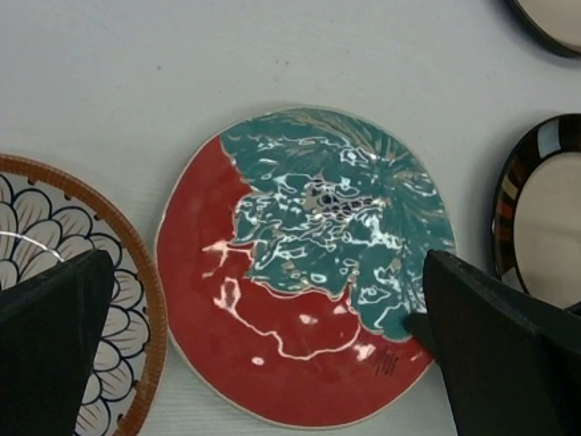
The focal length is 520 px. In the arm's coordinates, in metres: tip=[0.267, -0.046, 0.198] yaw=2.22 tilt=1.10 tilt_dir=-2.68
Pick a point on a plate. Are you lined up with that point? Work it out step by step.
Plate: pixel (302, 222)
Spot straight below the gripper: (179, 281)
Offset right in the picture ≈ 0.083 m
Offset up in the picture ≈ 0.040 m
Picture right, in the arm's axes = (cos(yaw), sin(yaw)) = (cos(2.22), sin(2.22)) = (-0.605, 0.797)
Picture up, in the arm's axes = (-sin(yaw), cos(yaw)) = (-0.797, -0.605)
Move = offset right × picture right + offset up × picture up = 0.083 × (-0.605, 0.797) + 0.040 × (-0.797, -0.605) = (-0.082, 0.042) m
Target = tip + move = (0.267, -0.046) + (-0.082, 0.042) = (0.185, -0.004) m
Distance to move = √((-0.082)² + 0.042²) = 0.092 m
Lined up (within 0.02 m)? 0.092 ≥ 0.02, so no
